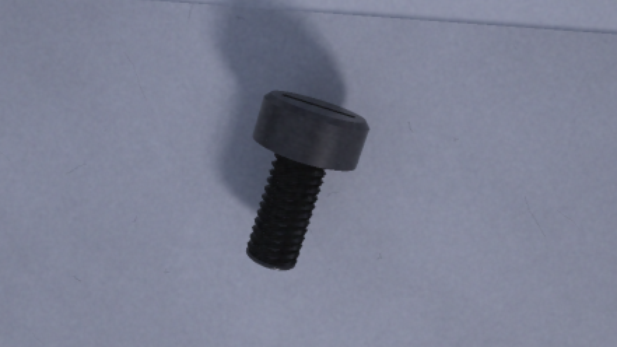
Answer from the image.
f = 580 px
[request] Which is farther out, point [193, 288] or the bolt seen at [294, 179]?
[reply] Point [193, 288]
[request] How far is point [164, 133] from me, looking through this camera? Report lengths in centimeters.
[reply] Roughly 22.7 cm
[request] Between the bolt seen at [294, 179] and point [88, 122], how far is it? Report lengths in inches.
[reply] Roughly 3.6 in
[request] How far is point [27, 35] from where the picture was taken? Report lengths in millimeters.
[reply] Roughly 223 mm
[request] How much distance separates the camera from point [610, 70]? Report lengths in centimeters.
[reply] Roughly 20.6 cm
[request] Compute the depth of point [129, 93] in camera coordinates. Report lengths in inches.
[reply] Roughly 8.8 in
